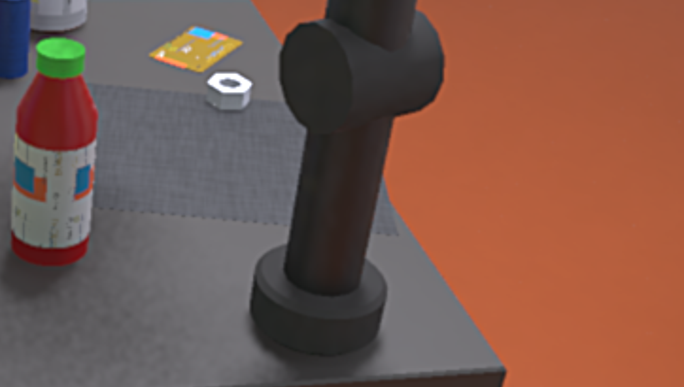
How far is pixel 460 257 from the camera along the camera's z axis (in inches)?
106.56

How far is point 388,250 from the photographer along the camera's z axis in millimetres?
926

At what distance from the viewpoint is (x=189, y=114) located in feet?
3.47

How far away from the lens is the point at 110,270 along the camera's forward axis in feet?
2.77

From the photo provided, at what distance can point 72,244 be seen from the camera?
837 mm

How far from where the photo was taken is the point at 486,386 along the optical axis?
32.71 inches

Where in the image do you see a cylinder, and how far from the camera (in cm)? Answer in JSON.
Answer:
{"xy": [10, 31], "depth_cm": 104.0}

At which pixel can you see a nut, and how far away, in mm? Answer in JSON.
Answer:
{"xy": [227, 91], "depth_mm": 1068}
